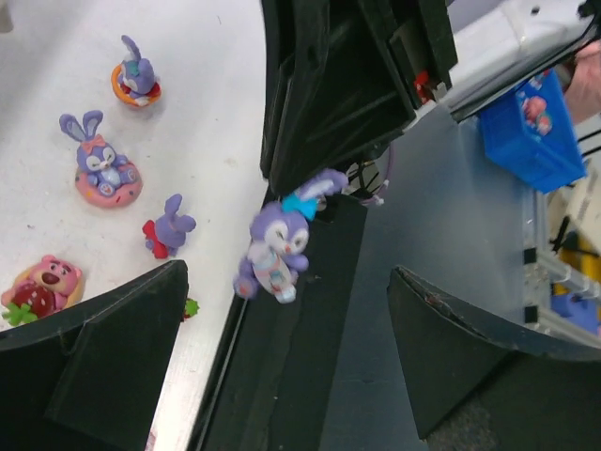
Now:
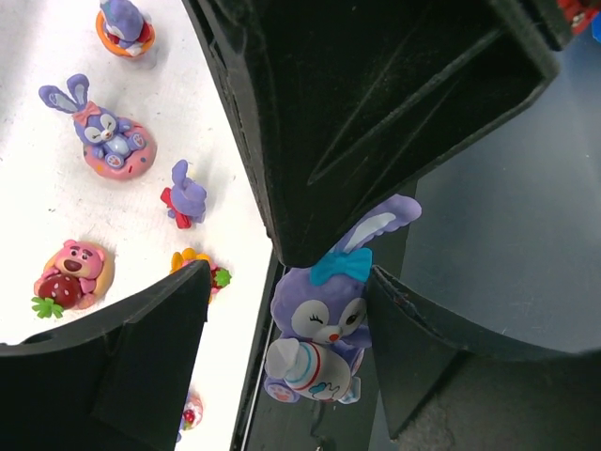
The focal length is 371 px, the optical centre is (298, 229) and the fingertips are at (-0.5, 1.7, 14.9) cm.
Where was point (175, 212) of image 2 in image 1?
[154, 243]
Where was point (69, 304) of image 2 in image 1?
[42, 314]
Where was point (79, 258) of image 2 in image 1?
[57, 273]
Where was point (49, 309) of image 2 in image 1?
[20, 317]
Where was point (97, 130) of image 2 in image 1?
[98, 159]
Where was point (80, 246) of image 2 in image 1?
[60, 261]
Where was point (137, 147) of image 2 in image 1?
[128, 181]
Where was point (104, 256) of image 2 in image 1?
[80, 275]
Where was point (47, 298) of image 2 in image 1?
[24, 304]
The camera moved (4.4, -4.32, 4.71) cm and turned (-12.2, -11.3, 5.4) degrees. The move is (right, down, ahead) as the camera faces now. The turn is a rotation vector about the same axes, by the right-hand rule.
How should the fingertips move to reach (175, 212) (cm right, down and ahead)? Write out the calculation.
In image 1: (154, 243)
Lens distortion: small
With the camera's turn undone = (154, 243) rotated by (12.2, 11.3, -5.4) degrees = (230, 174)
Disparity in x = 230 - 175 = 55 px
Pixels from centre = 230 - 298 = -68 px
Depth = (focal length * move right - pixels from centre * move ahead) / disparity = (371 * 4.4 - (-68) * 4.71) / 55 = (1632.4 - (-320.28)) / 55 = 1952.68 / 55 = 35.5 cm
Right of the camera = (x - centre x) * depth / focal length = (175 - 298) * 35.5 / 371 = -11.8 cm
Down from the camera = (y - centre y) * depth / focal length = (212 - 229) * 35.5 / 371 = -1.6 cm
From the fingertips = (right, down, depth) - fingertips = (-11.8, -1.6, 35.5) - (-0.5, 1.7, 14.9) = (-11.3, -3.3, 20.6) cm
Is that point where the fingertips would close? no
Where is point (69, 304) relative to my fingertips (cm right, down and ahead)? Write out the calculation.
In image 1: (42, 314)
Lens distortion: small
With the camera's turn undone = (42, 314) rotated by (12.2, 11.3, -5.4) degrees = (148, 246)
Disparity in x = 148 - 69 = 79 px
Pixels from centre = 148 - 298 = -150 px
Depth = (focal length * move right - pixels from centre * move ahead) / disparity = (371 * 4.4 - (-150) * 4.71) / 79 = (1632.4 - (-706.5)) / 79 = 2338.9 / 79 = 29.6 cm
Right of the camera ~ -18.6 cm
Down from the camera ~ 6.1 cm
From the fingertips = (right, down, depth) - fingertips = (-18.6, 6.1, 29.6) - (-0.5, 1.7, 14.9) = (-18.1, 4.4, 14.7) cm
Is that point where the fingertips would close? no
